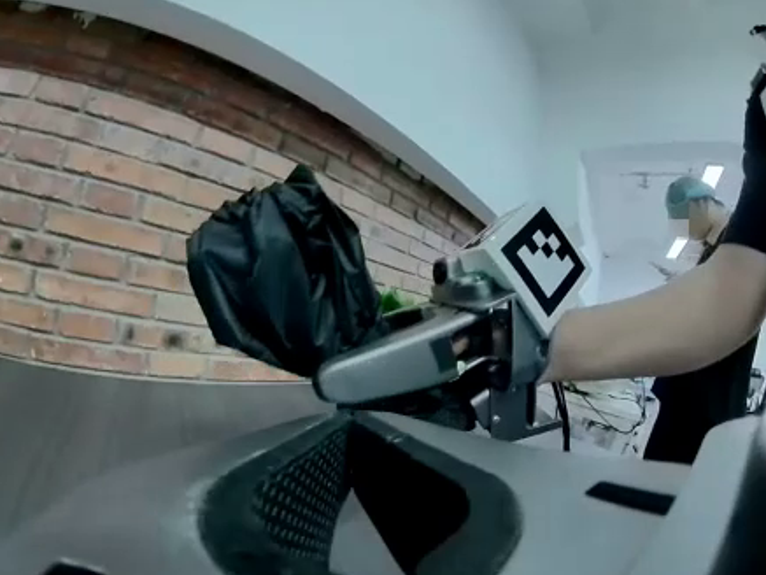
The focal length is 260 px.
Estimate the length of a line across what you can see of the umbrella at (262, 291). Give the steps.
True span ≈ 10.2 cm
Opposite edges: (207, 320), (361, 241)
Span in pixels = √((361 - 207)² + (320 - 241)²) = 173 px
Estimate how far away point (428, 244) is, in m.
0.938
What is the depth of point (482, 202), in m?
0.890
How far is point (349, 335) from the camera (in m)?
0.149
